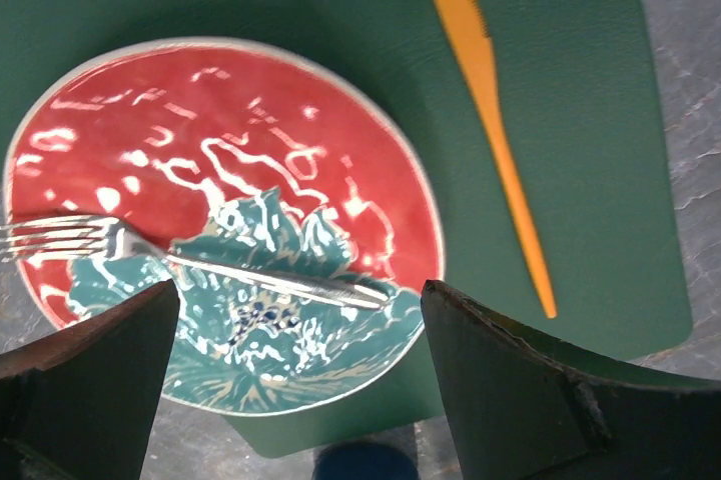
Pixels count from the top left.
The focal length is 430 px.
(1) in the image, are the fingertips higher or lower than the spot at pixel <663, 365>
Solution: In the image, the fingertips appear higher than the spot at pixel <663, 365>.
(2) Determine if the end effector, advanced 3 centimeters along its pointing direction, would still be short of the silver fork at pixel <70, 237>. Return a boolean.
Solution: true
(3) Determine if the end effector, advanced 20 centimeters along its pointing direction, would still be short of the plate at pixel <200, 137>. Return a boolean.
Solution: false
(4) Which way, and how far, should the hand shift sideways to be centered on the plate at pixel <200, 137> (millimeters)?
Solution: It comes to 44 millimeters to the left.
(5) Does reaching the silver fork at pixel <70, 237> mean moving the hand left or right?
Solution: Easy: left.
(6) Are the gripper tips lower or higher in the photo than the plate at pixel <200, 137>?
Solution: The gripper tips are lower in the photo.
